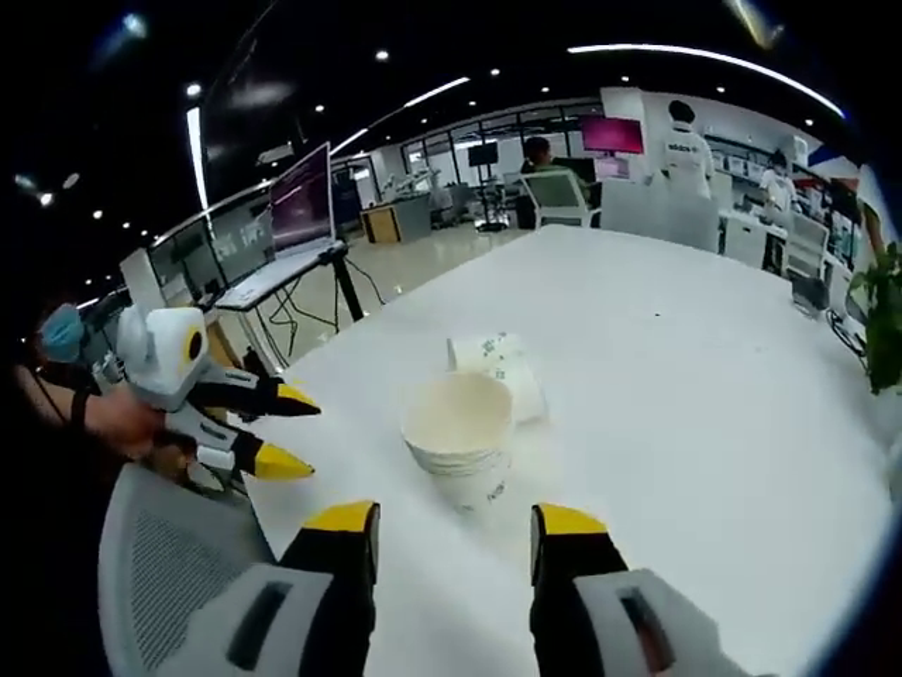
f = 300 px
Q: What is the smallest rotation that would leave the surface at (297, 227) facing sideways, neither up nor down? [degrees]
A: 16
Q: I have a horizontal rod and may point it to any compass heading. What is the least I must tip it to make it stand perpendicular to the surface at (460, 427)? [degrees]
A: 82
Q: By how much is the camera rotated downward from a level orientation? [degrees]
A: 31
